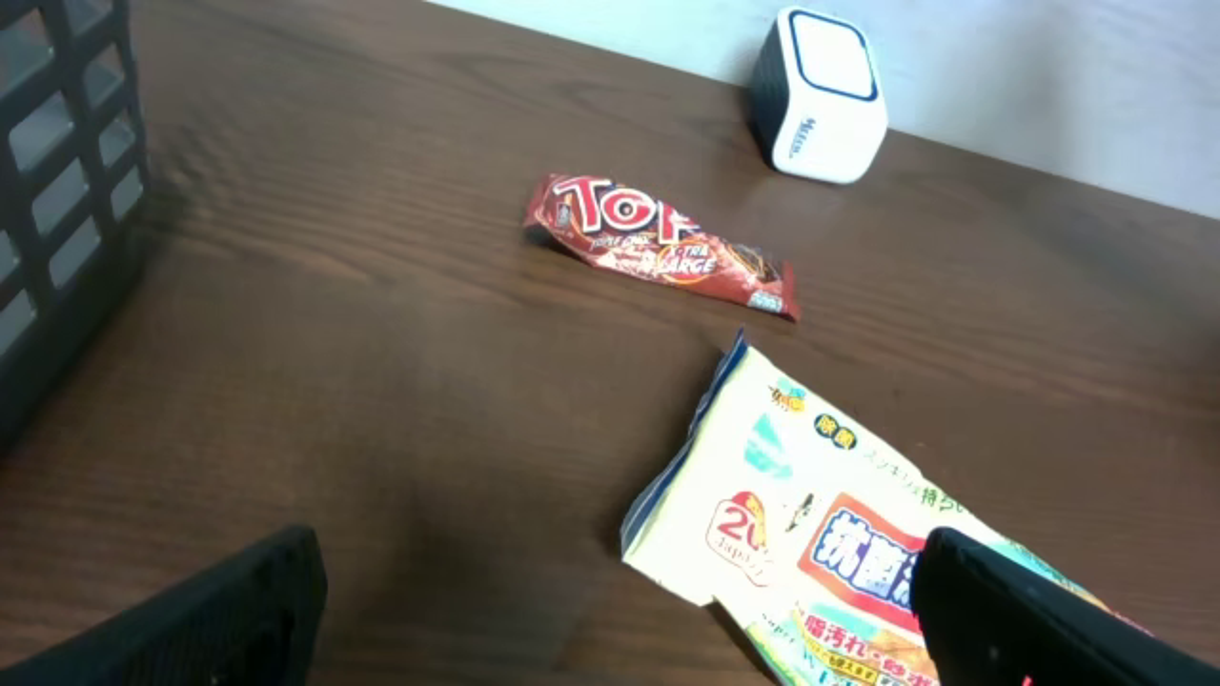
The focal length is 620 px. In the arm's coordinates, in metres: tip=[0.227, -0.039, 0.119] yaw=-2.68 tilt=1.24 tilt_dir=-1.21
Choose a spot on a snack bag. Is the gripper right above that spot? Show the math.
Snack bag: at (776, 526)
Where the gripper would land: below the picture
Error right in the picture ~ 0.092 m
Error up in the picture ~ 0.069 m
Picture right, in the arm's axes = (cos(yaw), sin(yaw)) = (cos(-2.68), sin(-2.68)) = (-0.895, -0.445)
Picture up, in the arm's axes = (-sin(yaw), cos(yaw)) = (0.445, -0.895)
Move = error right * picture right + error up * picture up = 0.092 * (-0.895, -0.445) + 0.069 * (0.445, -0.895) = (-0.052, -0.103) m
New position = tip + move = (0.227, -0.039) + (-0.052, -0.103) = (0.175, -0.142) m
Length of the move = sqrt((-0.052)**2 + (-0.103)**2) = 0.115 m
Lined up (within 0.02 m)? 0.115 >= 0.02, so no
